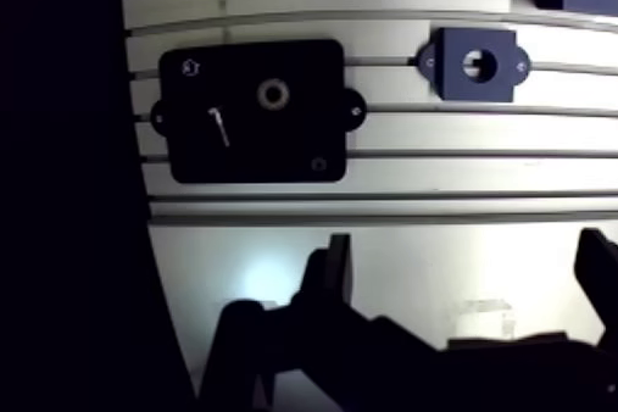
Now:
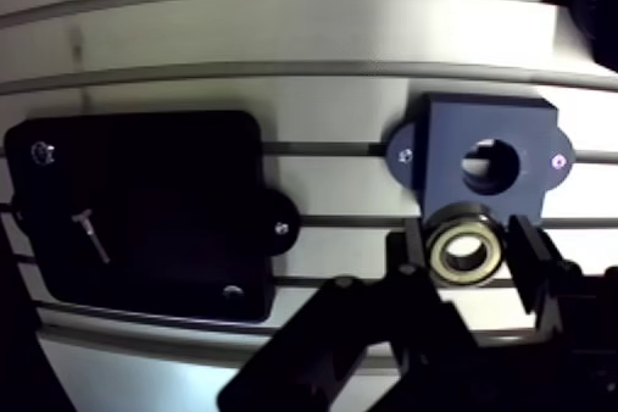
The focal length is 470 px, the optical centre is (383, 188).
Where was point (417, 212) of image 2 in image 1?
[439, 100]
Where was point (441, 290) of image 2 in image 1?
[459, 159]
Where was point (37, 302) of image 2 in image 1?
[150, 197]
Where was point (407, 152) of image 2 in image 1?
[431, 60]
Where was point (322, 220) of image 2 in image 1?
[380, 108]
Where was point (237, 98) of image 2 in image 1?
[328, 32]
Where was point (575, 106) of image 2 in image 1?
[529, 35]
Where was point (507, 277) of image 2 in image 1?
[498, 149]
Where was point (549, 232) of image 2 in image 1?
[521, 115]
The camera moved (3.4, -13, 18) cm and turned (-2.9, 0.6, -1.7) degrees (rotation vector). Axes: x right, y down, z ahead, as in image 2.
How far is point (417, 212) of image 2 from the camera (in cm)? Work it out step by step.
In image 1: (439, 100)
Lens distortion: small
Corrected for the turn = (439, 100) rotated by (2.9, -0.6, 1.7) degrees = (438, 77)
Parallax in y = 77 - 212 = -135 px
Pixels from centre = 77 - 188 = -111 px
Depth = (focal length * move down - pixels from centre * move ahead) / parallax = (470 * (-13) - (-111) * 18) / (-135) = (-6110 - (-1998)) / (-135) = -4112 / (-135) = 30.5 cm
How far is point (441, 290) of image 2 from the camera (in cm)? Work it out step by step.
In image 1: (459, 159)
Lens distortion: small
Corrected for the turn = (459, 159) rotated by (2.9, -0.6, 1.7) degrees = (455, 137)
Parallax in y = 137 - 290 = -153 px
Pixels from centre = 137 - 188 = -51 px
Depth = (focal length * move down - pixels from centre * move ahead) / parallax = (470 * (-13) - (-51) * 18) / (-153) = (-6110 - (-918)) / (-153) = -5192 / (-153) = 33.9 cm
